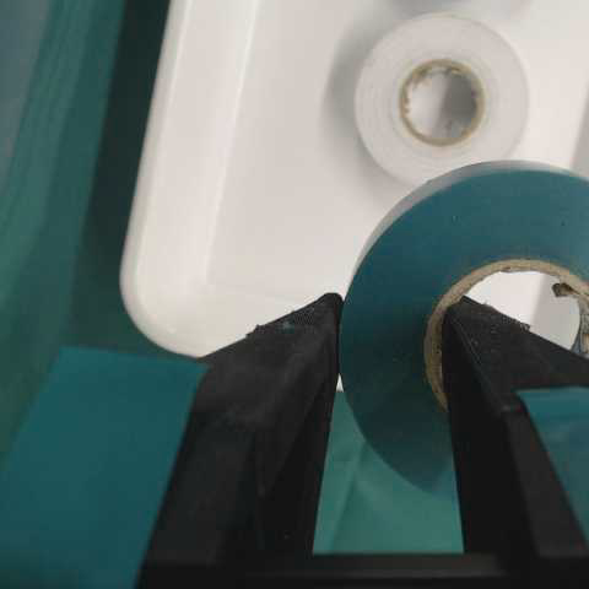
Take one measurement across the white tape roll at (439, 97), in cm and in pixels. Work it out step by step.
Actual size ≈ 7.5 cm
Edges: (356, 119), (522, 68)
Apparent size = sqrt((522 - 356)^2 + (119 - 68)^2) = 174 px
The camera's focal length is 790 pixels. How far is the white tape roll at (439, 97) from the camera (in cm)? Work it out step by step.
Depth = focal length * actual size / apparent size = 790 * 7.5 / 174 = 34.1 cm
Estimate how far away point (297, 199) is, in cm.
37.5
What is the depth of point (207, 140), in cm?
36.3
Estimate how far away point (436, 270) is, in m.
0.14
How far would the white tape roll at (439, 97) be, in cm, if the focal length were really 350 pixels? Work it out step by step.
Depth = focal length * actual size / apparent size = 350 * 7.5 / 174 = 15.1 cm
